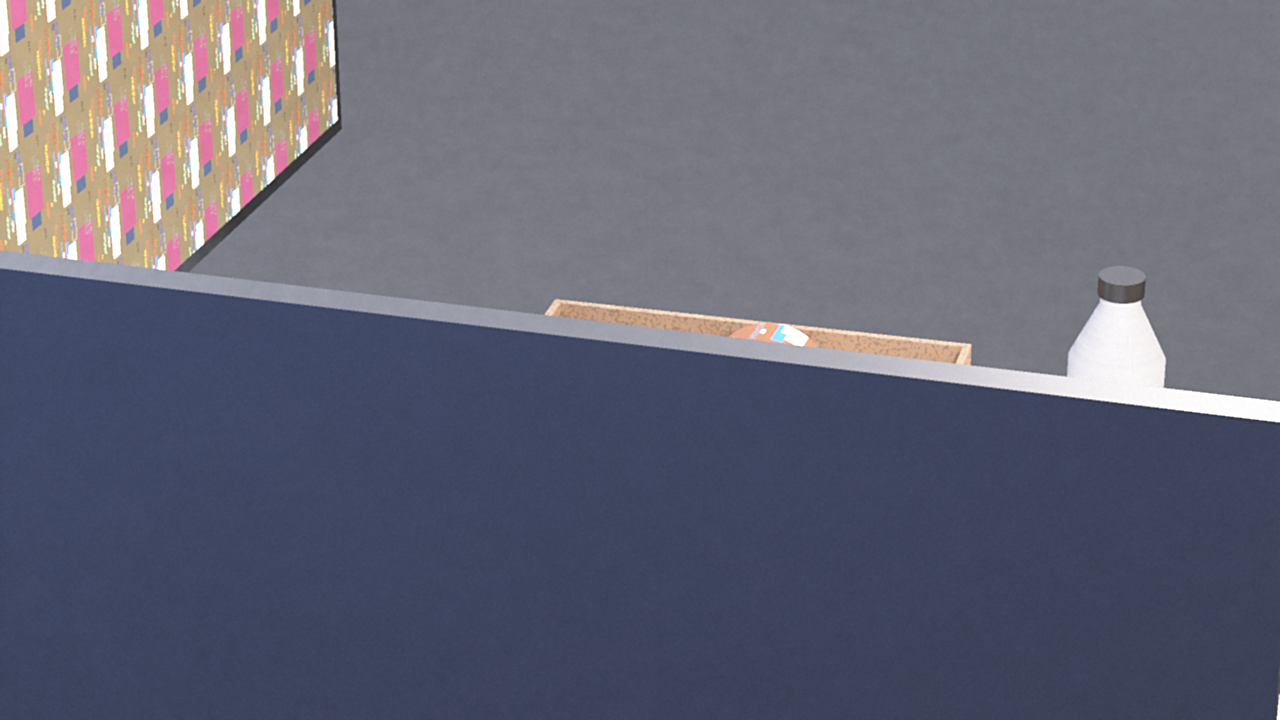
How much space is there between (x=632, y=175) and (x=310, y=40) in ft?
9.089

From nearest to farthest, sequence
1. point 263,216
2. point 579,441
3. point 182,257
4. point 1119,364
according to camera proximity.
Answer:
point 579,441, point 1119,364, point 182,257, point 263,216

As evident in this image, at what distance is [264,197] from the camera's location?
7.879 ft

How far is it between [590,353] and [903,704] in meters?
0.230

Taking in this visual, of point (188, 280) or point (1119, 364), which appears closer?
point (188, 280)

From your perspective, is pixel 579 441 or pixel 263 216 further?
pixel 263 216

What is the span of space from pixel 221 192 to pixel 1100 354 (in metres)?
0.632

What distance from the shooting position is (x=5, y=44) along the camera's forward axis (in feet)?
6.524

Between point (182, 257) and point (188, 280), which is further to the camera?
point (182, 257)

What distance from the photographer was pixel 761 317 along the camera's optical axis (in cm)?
472.8

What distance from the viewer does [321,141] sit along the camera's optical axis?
2.493 meters

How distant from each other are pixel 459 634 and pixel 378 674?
2.12 inches

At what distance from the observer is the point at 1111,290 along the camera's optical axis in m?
2.112

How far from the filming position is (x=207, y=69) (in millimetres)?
2275

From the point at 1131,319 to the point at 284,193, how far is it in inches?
124.20

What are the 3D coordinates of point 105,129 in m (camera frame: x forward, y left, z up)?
(2.134, 0.344, 0.148)

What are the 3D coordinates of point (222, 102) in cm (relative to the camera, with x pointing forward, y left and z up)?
(230.7, 29.0, 17.9)

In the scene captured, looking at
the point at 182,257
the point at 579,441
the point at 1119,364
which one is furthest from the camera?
the point at 182,257

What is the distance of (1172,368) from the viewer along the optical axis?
15.006 feet

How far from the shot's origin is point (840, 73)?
5.607 m

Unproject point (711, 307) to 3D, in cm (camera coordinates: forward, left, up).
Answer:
(475.9, -10.3, 7.5)

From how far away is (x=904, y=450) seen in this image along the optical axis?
5.092ft

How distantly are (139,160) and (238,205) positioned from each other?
0.573ft
